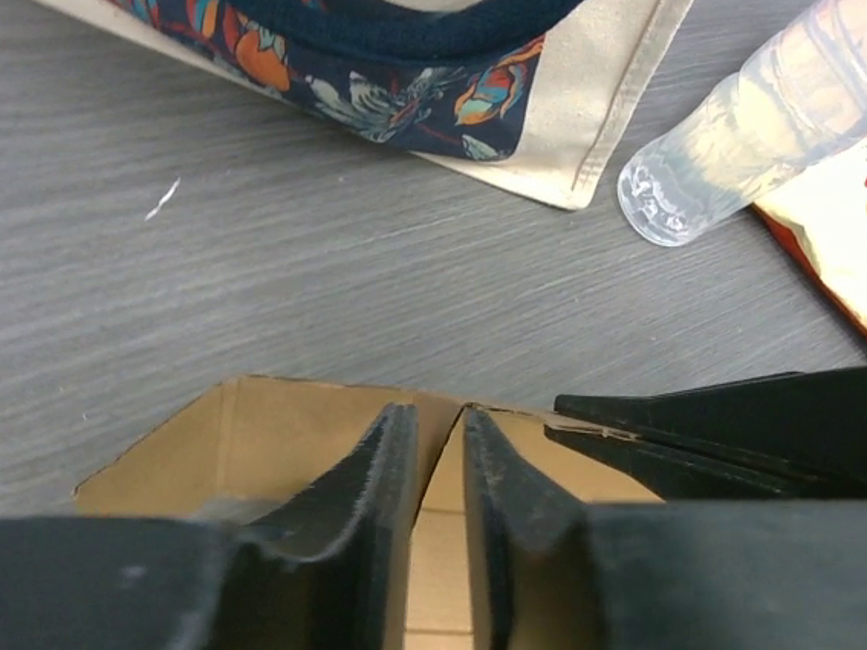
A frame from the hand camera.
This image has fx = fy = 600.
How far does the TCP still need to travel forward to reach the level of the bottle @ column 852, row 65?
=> 16.4 centimetres
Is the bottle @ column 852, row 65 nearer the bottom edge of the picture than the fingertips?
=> no
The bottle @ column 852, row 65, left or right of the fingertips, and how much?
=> right: 17.0 centimetres
